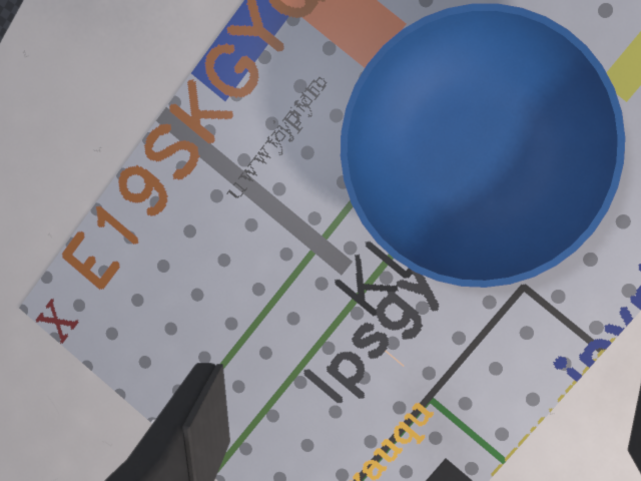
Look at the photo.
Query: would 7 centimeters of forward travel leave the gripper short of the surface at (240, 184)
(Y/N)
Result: Y
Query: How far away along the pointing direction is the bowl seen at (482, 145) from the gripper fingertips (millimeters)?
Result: About 151 millimeters
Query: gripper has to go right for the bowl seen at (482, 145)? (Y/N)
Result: Y
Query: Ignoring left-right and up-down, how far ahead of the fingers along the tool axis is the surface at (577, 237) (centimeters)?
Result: About 10.8 centimeters
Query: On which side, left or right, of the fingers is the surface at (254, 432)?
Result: Left
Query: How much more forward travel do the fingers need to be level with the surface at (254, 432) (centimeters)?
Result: About 12.5 centimeters
